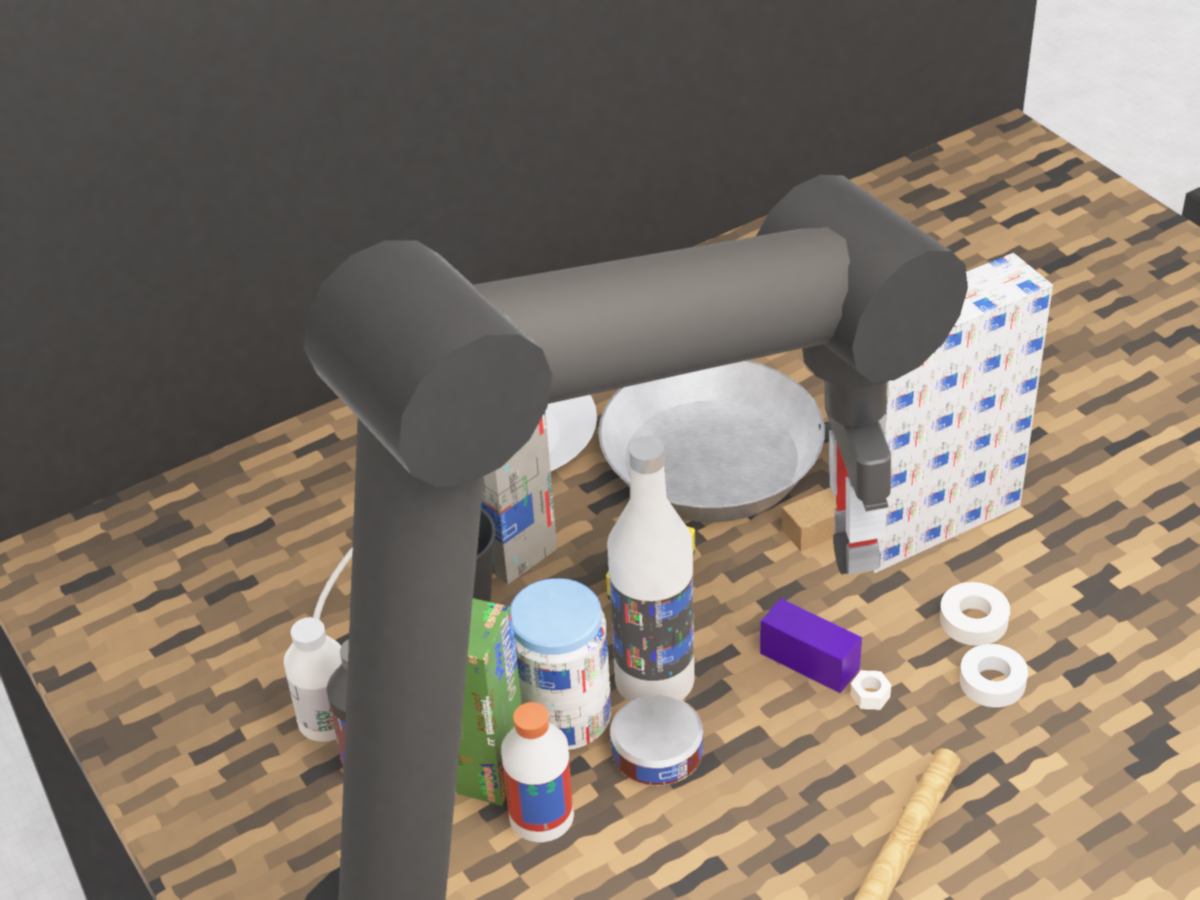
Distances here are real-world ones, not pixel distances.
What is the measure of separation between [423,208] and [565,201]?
189 millimetres

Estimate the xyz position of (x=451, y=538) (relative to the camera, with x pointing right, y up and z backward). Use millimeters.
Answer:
(-94, -56, -1214)

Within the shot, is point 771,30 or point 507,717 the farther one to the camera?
point 771,30

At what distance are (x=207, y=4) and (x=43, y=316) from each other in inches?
13.84

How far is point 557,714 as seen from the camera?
1752mm

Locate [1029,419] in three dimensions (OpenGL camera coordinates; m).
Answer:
(0.428, 0.030, -1.919)

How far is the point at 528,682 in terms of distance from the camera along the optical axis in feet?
5.689

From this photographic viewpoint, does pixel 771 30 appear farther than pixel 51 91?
Yes

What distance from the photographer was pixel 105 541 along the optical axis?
202.4cm

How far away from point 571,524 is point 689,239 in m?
0.494

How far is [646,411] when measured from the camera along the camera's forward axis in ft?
6.960

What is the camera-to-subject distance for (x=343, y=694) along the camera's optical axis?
1696 mm

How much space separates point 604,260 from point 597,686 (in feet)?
2.277

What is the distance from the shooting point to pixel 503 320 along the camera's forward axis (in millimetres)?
1131

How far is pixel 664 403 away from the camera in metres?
2.133

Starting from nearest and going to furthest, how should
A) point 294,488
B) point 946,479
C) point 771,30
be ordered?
point 946,479 < point 294,488 < point 771,30

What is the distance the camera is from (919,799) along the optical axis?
5.591 ft

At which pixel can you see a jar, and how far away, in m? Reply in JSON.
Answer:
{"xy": [563, 656], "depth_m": 1.704}
